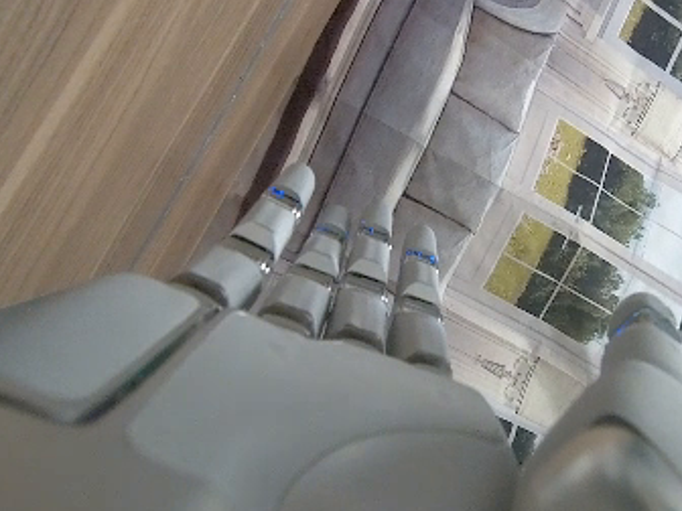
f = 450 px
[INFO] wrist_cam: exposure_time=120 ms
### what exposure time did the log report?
120 ms

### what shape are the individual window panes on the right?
rectangular

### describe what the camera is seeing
A grey robotic hand reaches out beside a wood-grain surface, with a tilted scene of windows and grey upholstery-like shapes behind it.

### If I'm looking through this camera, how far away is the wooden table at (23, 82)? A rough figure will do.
9 inches.

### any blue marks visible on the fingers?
yes, near the tips

